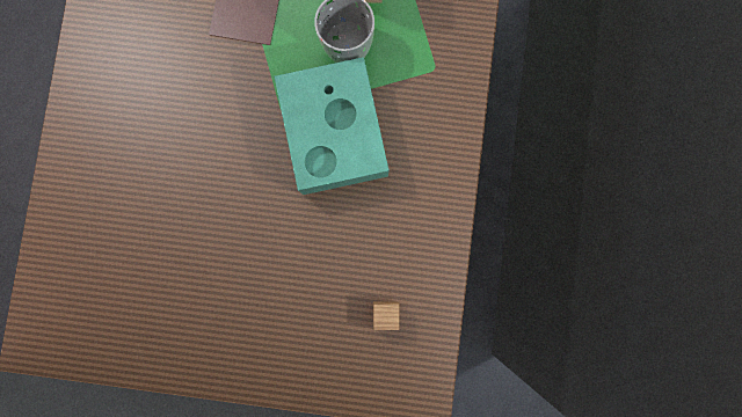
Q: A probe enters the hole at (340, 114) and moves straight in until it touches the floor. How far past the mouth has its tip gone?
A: 17 millimetres
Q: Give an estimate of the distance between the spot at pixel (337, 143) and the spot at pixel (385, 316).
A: 226 millimetres
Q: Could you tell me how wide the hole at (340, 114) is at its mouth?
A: 40 millimetres
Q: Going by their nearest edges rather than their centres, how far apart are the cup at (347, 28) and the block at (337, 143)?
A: 5 millimetres
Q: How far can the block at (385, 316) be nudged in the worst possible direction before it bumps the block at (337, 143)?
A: 158 millimetres
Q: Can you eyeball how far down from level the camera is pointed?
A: 85°
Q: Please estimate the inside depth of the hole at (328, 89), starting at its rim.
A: 19 millimetres
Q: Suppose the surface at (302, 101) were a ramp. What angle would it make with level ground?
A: 0°
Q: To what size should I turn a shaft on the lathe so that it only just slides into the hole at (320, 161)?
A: 40 millimetres
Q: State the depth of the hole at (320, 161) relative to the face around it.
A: 13 millimetres
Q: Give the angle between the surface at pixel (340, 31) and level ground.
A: 1°
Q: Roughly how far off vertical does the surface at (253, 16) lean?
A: 90°
